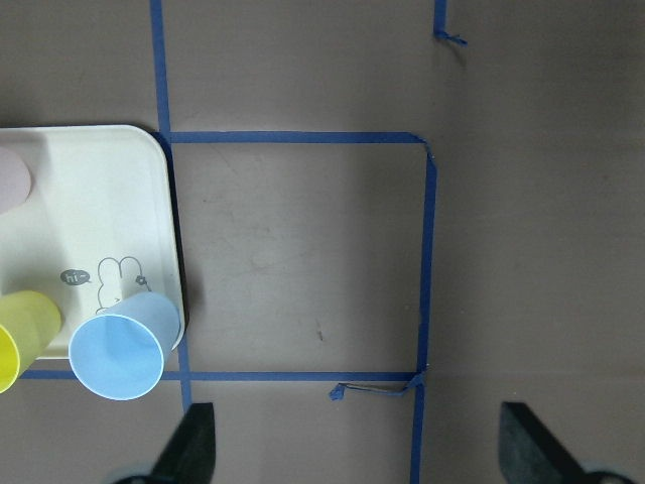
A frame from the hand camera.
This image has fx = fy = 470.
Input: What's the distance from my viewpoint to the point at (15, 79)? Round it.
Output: 41 centimeters
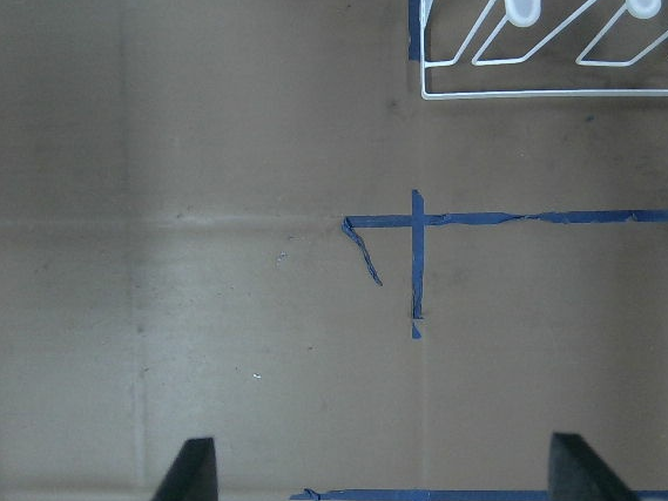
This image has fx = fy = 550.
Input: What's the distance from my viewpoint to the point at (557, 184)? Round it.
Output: 46 centimeters
